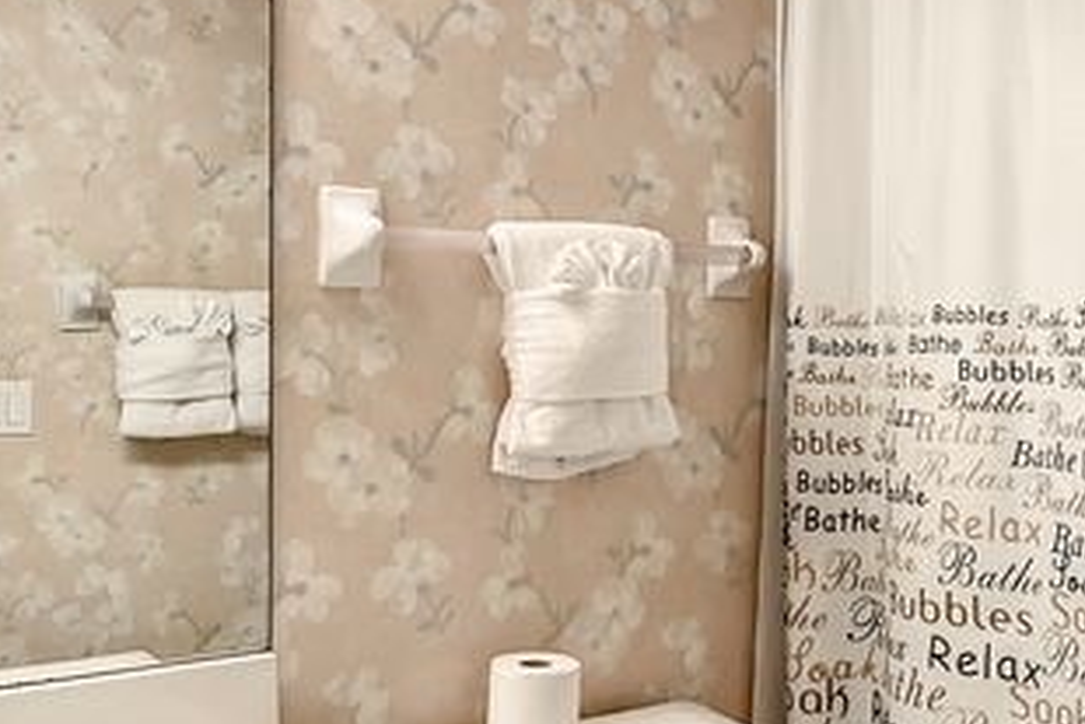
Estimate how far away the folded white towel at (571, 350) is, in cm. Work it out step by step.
Edges: (581, 222), (581, 475)
Actual span ≈ 34.2 cm
Span in pixels = 475 − 222 = 253 px
Focal length ≈ 1350 px
Depth = focal length × actual span ÷ span in pixels = 1350 × 34.2 ÷ 253 = 182.5 cm
